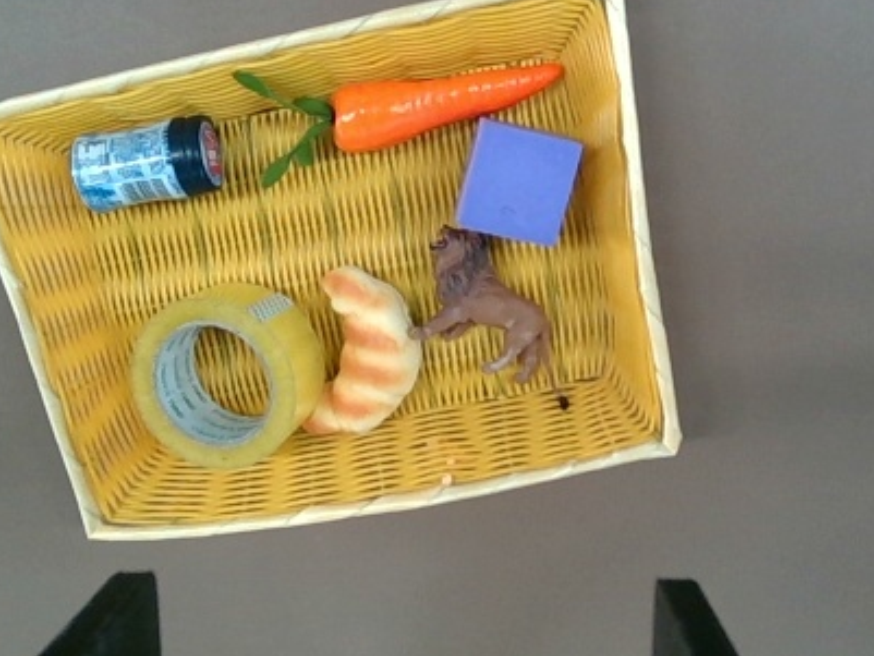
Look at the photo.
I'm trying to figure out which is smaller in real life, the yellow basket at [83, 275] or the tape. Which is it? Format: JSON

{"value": "tape"}

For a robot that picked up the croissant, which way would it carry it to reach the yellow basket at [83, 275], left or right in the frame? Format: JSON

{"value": "left"}

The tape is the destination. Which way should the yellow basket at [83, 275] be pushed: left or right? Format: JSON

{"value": "right"}

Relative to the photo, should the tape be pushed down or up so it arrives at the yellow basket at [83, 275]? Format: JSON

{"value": "up"}

